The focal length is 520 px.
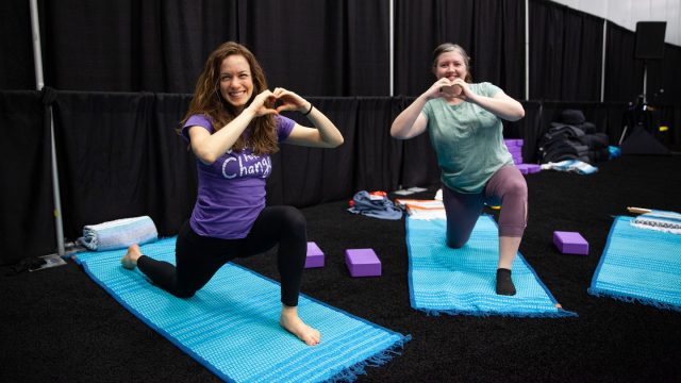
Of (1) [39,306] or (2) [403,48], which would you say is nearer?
(1) [39,306]

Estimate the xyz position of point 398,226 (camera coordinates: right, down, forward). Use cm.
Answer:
(39, 23, 347)

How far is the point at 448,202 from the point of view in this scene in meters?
2.66

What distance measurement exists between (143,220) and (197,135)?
4.81 ft

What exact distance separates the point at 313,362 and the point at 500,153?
1406 millimetres

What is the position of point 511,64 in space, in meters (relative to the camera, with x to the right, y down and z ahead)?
(2.11, -1.57, 6.39)

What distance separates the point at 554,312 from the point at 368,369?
86 cm

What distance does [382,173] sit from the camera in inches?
184

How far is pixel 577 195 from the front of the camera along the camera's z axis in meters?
4.61

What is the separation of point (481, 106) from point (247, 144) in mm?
1057

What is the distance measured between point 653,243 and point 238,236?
2400mm

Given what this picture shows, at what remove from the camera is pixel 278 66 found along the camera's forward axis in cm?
381

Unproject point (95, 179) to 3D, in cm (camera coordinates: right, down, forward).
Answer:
(-137, -7, 290)

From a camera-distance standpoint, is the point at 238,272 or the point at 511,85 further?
the point at 511,85

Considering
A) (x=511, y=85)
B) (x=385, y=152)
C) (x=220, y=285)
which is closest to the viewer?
(x=220, y=285)

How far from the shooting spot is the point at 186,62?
3.24 m

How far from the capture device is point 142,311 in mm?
2033

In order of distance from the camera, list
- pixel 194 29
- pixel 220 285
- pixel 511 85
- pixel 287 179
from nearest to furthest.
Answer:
pixel 220 285, pixel 194 29, pixel 287 179, pixel 511 85

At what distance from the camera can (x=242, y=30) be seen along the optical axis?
3535 mm

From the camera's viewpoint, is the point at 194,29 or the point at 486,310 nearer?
the point at 486,310

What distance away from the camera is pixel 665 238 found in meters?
3.03

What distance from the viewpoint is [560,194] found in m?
4.66

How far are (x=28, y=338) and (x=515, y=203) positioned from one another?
1986 millimetres
